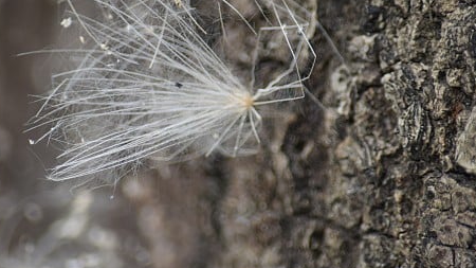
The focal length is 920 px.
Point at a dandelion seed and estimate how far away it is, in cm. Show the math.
Pixel: (157, 89)
Endpoints: (42, 108), (298, 66)
Span in pixels = √((298 - 42)² + (108 - 66)²) = 259 px
Physical span ≈ 2.8 cm
Depth = focal length × physical span / span in pixels = 920 × 2.8 / 259 = 9.9 cm
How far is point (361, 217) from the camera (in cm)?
9.6
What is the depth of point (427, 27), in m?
0.090
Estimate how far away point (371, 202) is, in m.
0.095
